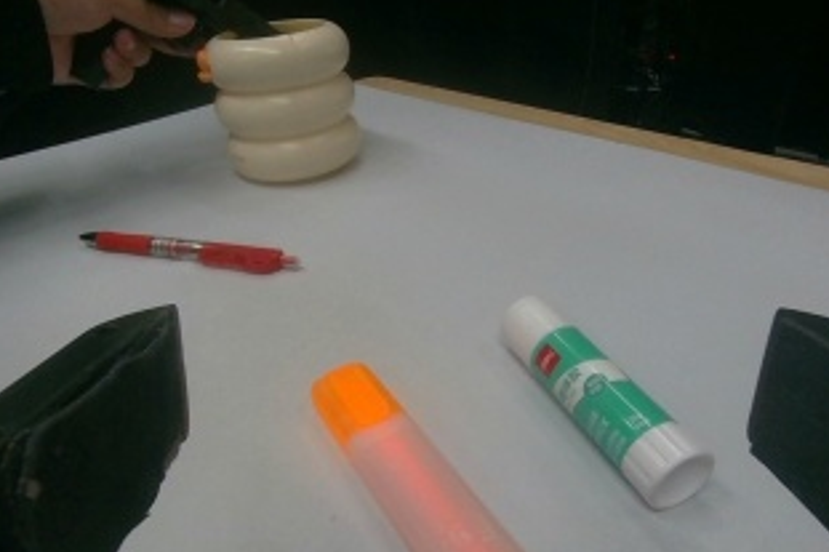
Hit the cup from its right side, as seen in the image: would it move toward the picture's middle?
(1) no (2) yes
1
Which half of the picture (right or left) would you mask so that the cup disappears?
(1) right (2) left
2
